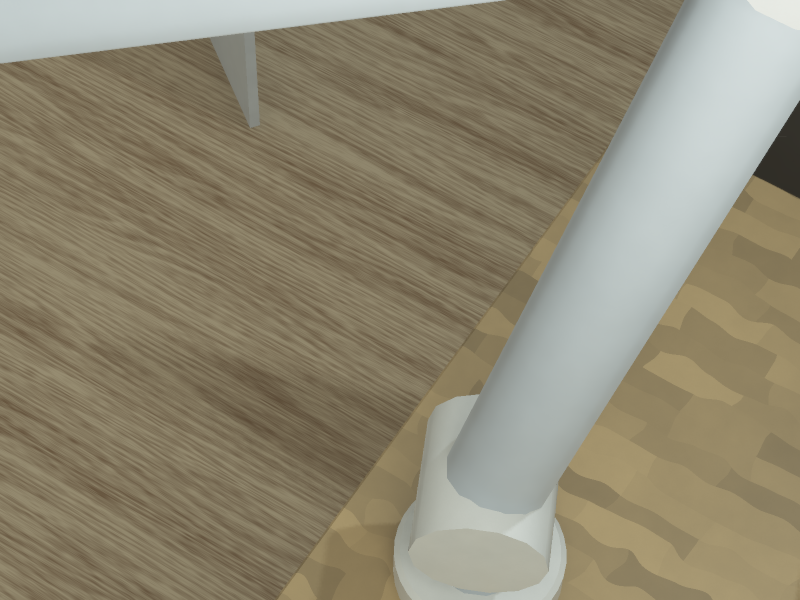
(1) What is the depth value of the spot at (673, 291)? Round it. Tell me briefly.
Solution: 1.1 m, roughly.
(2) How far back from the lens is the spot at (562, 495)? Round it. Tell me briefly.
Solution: 1.5 m or so.
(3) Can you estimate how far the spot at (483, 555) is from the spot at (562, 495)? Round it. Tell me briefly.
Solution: About 0.2 m.
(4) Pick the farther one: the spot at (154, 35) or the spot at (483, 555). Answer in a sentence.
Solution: The spot at (483, 555) is the more distant one.
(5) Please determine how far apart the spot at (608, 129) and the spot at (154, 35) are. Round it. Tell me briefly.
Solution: Approximately 1.9 m.
